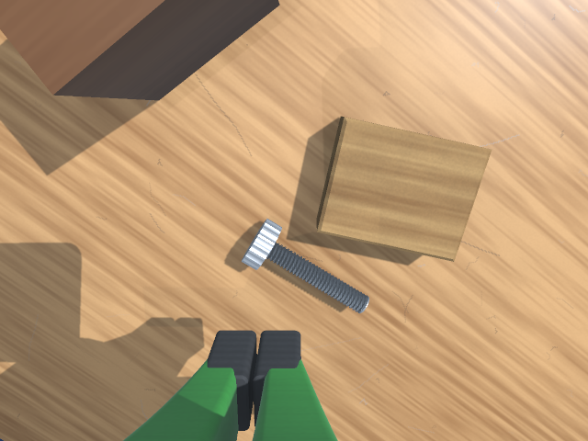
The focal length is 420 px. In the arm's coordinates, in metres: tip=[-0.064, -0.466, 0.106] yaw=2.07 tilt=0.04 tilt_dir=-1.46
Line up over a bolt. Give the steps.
Bolt: at (300, 267)
Spot straight below the gripper: (279, 261)
Offset right in the picture ≈ 0.009 m
Offset up in the picture ≈ 0.003 m
Picture right, in the arm's axes = (cos(yaw), sin(yaw)) = (cos(2.07), sin(2.07)) = (-0.479, 0.878)
Picture up, in the arm's axes = (-sin(yaw), cos(yaw)) = (-0.878, -0.479)
Move = offset right * picture right + offset up * picture up = 0.009 * (-0.479, 0.878) + 0.003 * (-0.878, -0.479) = (-0.007, 0.006) m
Goal = tip + move = (-0.064, -0.466) + (-0.007, 0.006) = (-0.071, -0.460) m
Distance to move = sqrt((-0.007)^2 + 0.006^2) = 0.009 m
Lined up to begin with (within 0.02 m)? 0.009 < 0.02, so yes
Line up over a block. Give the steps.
Block: at (400, 188)
Spot straight below the gripper: (279, 261)
Offset right in the picture ≈ 0.043 m
Offset up in the picture ≈ 0.035 m
Picture right, in the arm's axes = (cos(yaw), sin(yaw)) = (cos(2.07), sin(2.07)) = (-0.479, 0.878)
Picture up, in the arm's axes = (-sin(yaw), cos(yaw)) = (-0.878, -0.479)
Move = offset right * picture right + offset up * picture up = 0.043 * (-0.479, 0.878) + 0.035 * (-0.878, -0.479) = (-0.051, 0.021) m
Goal = tip + move = (-0.064, -0.466) + (-0.051, 0.021) = (-0.115, -0.445) m
Distance to move = sqrt((-0.051)^2 + 0.021^2) = 0.055 m
Lined up to begin with (within 0.02 m)? 0.055 >= 0.02, so no
